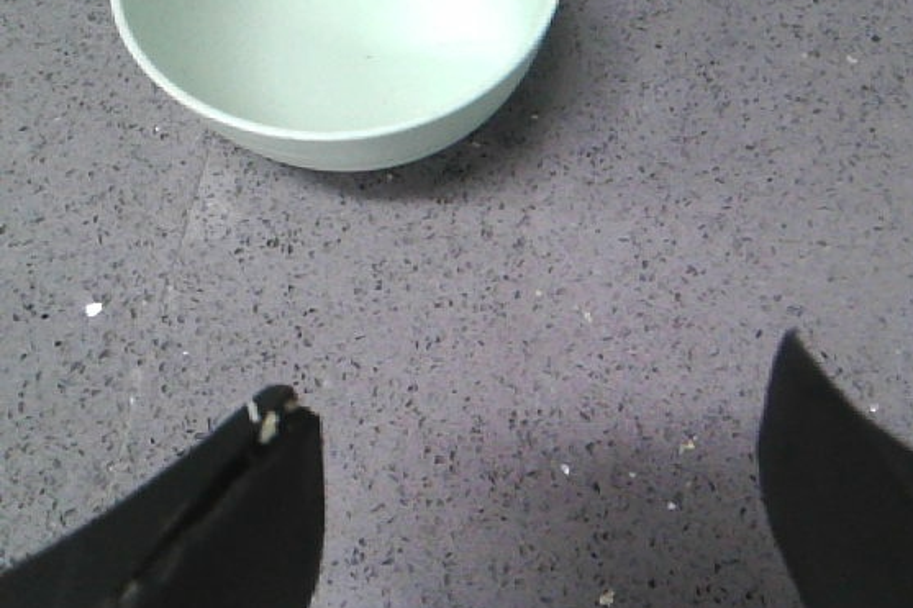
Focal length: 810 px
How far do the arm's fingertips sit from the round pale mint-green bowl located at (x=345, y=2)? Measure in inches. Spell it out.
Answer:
Nine inches
